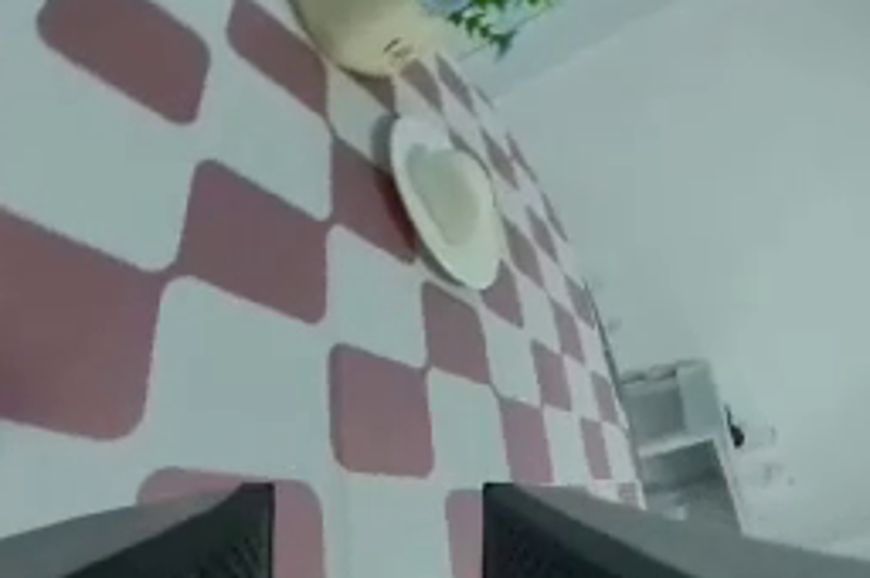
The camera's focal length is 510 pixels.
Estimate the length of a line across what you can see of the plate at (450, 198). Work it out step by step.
Real size ~ 16.0 cm
Edge pixels: (410, 116), (487, 286)
Size in pixels = sqrt((487 - 410)**2 + (286 - 116)**2) = 187 px
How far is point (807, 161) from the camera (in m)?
2.063
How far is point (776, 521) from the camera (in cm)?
255.2
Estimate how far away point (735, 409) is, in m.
2.514
